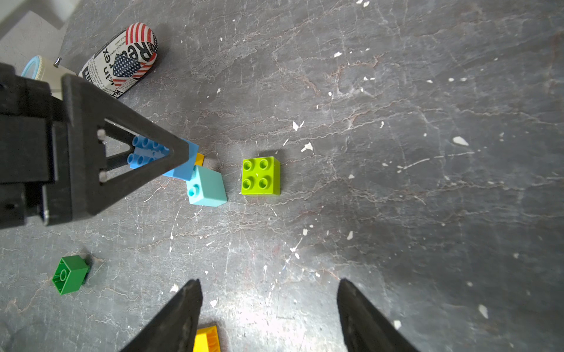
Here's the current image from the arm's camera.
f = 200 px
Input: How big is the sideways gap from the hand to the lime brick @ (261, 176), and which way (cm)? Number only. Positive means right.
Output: -1.0
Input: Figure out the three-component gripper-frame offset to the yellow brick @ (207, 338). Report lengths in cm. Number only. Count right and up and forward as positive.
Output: [-5.7, -11.0, +3.3]
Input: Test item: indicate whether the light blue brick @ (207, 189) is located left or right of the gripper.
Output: left
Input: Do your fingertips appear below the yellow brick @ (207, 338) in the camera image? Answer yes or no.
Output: no
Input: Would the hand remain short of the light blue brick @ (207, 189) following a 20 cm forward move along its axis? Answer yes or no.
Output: no
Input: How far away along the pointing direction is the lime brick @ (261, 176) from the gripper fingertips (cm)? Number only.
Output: 9.3
